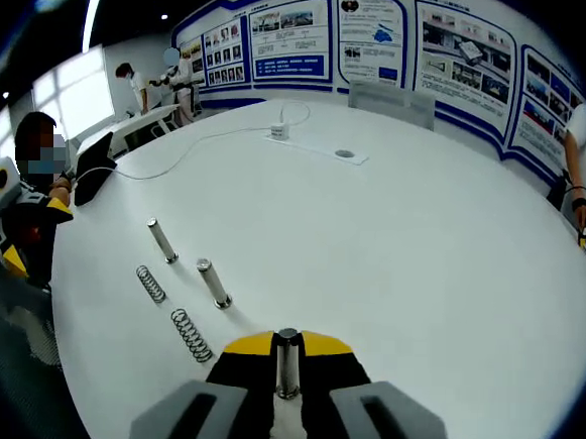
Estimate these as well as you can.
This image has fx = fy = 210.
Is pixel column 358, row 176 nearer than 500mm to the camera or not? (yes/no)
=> yes
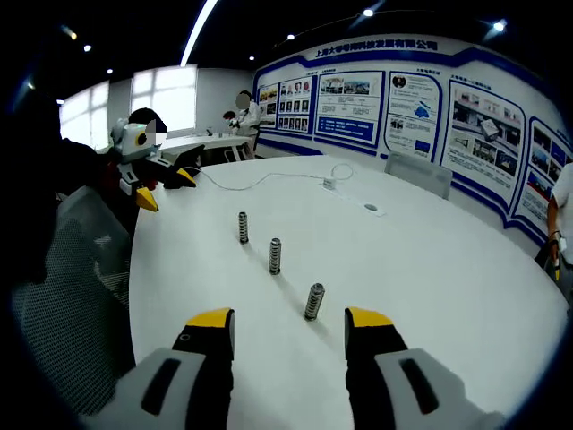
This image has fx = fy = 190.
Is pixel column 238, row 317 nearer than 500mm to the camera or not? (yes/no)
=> yes
